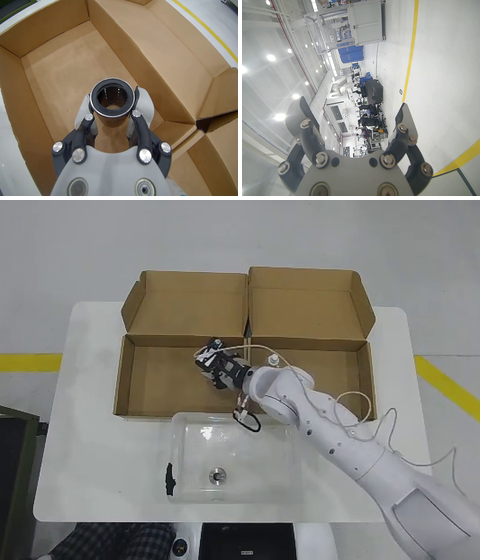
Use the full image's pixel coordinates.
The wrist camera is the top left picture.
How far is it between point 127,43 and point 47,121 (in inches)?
8.31

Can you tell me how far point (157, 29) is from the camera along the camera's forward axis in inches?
7.76

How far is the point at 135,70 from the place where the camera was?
16.8cm

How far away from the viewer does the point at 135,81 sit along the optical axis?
7.43 inches

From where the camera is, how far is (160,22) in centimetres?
24.8

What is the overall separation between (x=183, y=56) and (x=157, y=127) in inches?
6.16

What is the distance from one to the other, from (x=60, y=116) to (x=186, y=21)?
16.65 inches

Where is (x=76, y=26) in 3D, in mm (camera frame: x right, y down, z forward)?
(-99, -177, 222)

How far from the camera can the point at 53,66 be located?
19.9 cm

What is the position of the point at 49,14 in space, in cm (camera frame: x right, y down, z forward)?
(-13.6, -16.8, 17.1)

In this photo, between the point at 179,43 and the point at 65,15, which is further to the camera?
the point at 179,43

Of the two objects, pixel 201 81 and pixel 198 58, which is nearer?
pixel 201 81

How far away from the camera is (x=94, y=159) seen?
0.182 feet

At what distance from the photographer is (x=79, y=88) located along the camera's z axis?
7.39 inches

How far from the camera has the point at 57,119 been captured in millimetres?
174

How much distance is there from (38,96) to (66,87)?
0.063 meters

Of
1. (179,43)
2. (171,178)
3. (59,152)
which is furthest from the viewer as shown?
(179,43)
